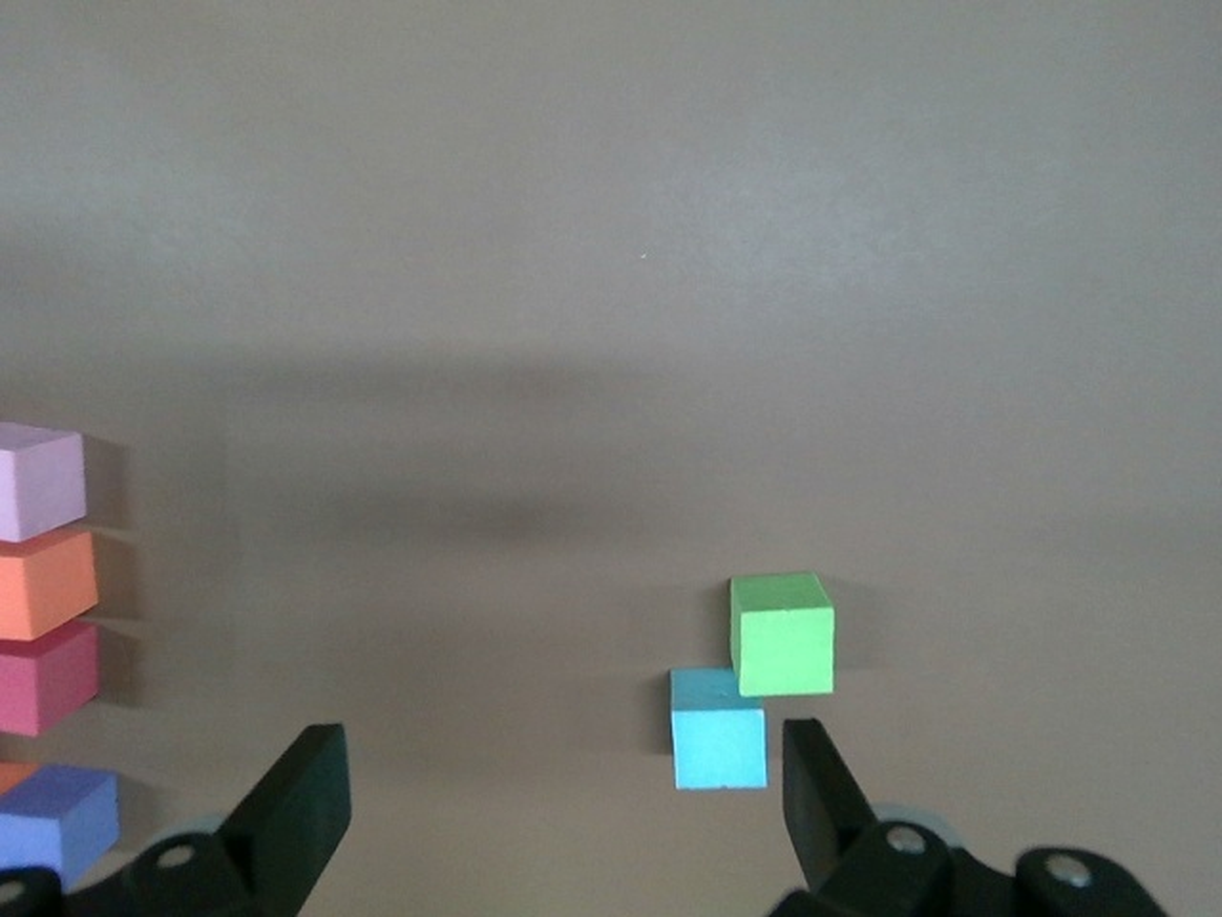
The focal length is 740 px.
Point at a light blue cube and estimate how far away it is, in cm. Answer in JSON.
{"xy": [718, 734], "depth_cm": 49.1}
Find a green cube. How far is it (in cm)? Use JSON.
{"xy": [783, 616], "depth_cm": 46.7}
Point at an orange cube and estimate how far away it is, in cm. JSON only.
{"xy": [48, 581], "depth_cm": 50.8}
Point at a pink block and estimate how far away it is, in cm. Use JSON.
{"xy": [48, 673], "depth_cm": 51.9}
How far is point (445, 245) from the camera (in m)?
0.483
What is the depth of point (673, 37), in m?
0.448
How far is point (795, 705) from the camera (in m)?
0.543
